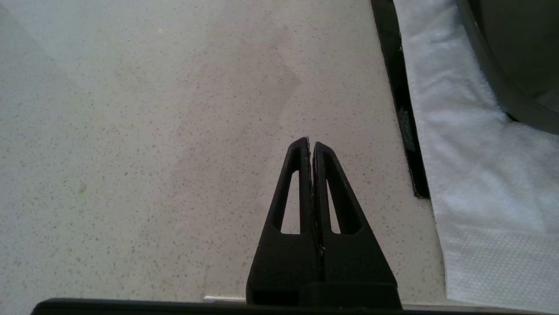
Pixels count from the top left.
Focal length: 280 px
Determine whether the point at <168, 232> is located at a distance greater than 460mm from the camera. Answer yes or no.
no
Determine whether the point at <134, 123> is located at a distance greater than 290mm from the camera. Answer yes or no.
yes
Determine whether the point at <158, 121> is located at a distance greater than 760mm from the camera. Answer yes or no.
no
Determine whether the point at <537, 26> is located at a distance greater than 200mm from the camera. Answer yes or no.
yes
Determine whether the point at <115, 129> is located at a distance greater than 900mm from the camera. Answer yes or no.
no
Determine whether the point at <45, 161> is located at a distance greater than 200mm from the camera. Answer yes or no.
yes
